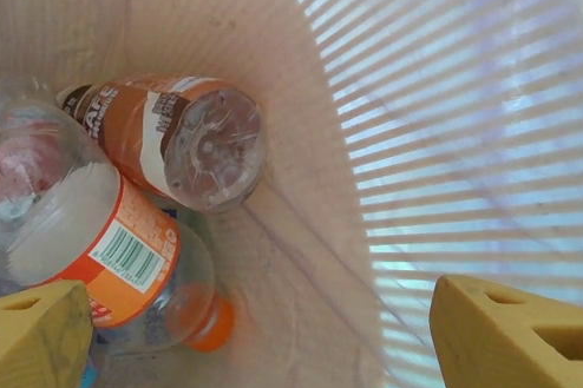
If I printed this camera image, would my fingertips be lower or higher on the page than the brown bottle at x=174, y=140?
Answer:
lower
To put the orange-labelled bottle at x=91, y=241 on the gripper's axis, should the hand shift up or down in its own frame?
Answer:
down
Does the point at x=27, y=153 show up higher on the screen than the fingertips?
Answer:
yes
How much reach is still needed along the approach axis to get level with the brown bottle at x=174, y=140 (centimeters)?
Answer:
9.5
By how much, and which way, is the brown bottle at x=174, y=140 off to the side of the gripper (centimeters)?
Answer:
3.4 to the left
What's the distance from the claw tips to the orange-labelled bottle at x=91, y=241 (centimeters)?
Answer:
10.0
